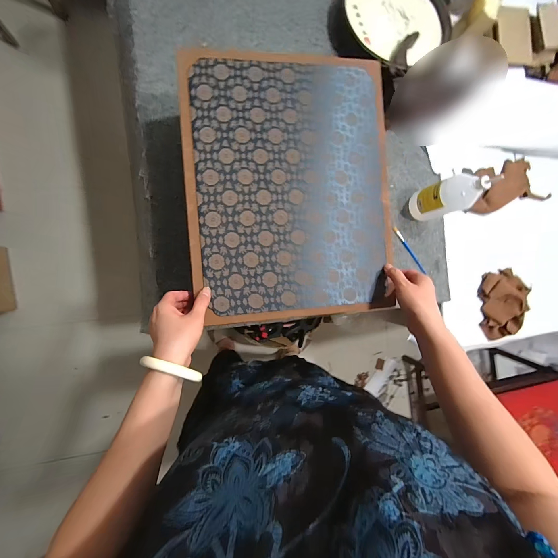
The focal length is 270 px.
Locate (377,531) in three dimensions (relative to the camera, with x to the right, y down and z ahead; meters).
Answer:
(0.056, 0.143, 0.151)

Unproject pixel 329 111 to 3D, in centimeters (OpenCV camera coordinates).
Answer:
(8.8, -29.2, 46.4)

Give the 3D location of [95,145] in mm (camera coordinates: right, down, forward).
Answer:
(-887, -644, 1289)

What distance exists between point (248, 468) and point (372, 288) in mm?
353

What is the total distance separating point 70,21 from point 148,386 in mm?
1661

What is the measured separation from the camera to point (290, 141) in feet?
1.48

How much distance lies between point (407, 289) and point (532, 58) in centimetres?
86.4

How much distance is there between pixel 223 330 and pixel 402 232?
2.970 feet

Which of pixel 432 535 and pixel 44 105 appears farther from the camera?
pixel 44 105

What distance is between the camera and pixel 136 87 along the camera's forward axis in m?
0.57

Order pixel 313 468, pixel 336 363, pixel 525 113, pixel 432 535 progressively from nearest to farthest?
pixel 432 535, pixel 313 468, pixel 525 113, pixel 336 363

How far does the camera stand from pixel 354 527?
15.8 cm

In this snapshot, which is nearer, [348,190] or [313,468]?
[313,468]

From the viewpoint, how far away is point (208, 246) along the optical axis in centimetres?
43.0

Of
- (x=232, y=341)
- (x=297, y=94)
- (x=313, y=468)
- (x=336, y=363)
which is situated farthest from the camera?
(x=336, y=363)

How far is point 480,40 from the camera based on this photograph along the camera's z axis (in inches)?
27.14

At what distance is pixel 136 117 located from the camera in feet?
1.88

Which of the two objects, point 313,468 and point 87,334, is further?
point 87,334

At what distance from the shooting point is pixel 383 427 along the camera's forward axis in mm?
231

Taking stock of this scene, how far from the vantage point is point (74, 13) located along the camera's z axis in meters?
1.14

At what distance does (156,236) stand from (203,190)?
202 mm

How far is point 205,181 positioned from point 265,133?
13.0 centimetres

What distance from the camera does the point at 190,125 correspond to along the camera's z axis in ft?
1.41
